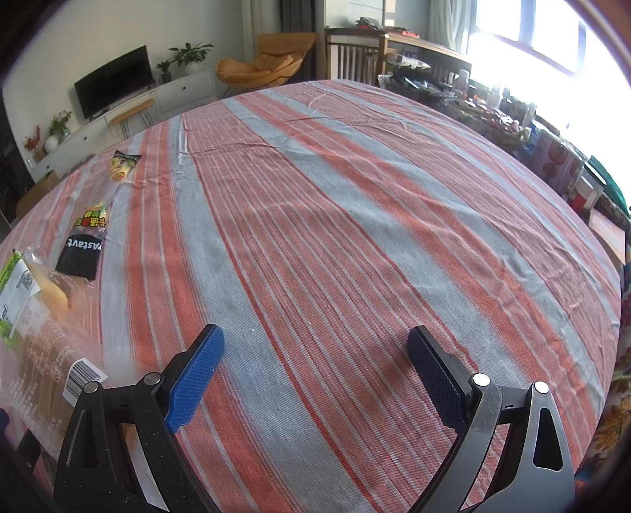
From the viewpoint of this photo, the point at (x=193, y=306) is 5.1 in away.
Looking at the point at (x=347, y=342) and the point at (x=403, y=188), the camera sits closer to the point at (x=347, y=342).
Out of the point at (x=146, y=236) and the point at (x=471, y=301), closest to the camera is the point at (x=471, y=301).
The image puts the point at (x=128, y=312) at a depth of 4.9 in.
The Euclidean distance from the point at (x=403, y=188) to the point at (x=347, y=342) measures 5.5 in.
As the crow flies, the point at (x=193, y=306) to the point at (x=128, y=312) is 2.1 in.
